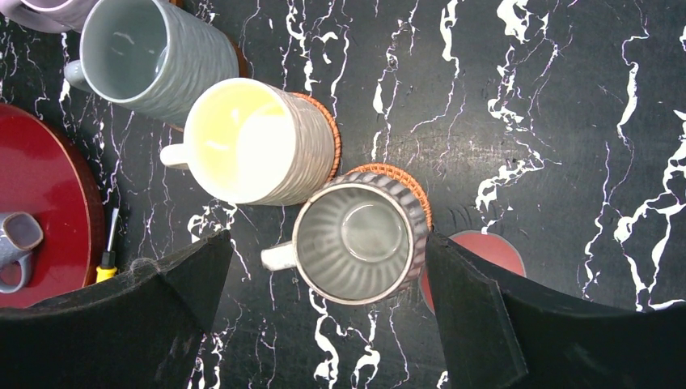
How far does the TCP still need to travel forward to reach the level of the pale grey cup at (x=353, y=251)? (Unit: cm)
8.3 cm.
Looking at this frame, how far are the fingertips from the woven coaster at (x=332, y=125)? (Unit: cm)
19.4 cm.
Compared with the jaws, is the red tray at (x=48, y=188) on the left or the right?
Left.
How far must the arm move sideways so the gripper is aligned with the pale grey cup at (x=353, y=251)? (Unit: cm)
Right: 1.8 cm.
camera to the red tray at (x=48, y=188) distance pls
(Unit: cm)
41.1 cm.
